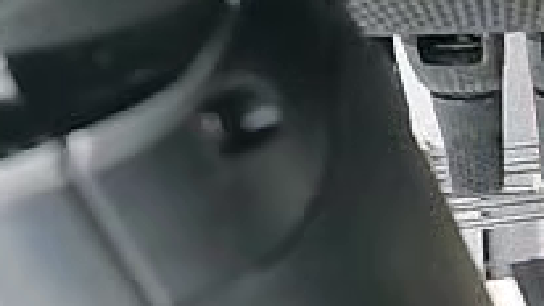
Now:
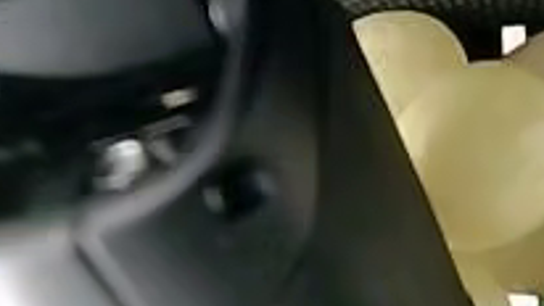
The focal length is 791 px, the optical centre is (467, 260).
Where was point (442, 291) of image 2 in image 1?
on the gripper
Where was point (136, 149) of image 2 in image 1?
moved
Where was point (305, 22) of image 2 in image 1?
on the gripper
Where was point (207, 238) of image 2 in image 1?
on the gripper
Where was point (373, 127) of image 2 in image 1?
on the gripper
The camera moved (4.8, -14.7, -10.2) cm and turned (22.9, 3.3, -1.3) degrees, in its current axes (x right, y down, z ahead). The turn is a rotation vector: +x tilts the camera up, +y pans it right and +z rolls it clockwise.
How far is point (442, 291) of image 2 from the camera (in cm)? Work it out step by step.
Same point in image 1: it moves with the camera, so can't triangulate
Depth ≈ 7.0 cm
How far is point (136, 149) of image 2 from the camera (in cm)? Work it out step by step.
Same point in image 1: it moved, so can't triangulate
Depth ≈ 5.2 cm
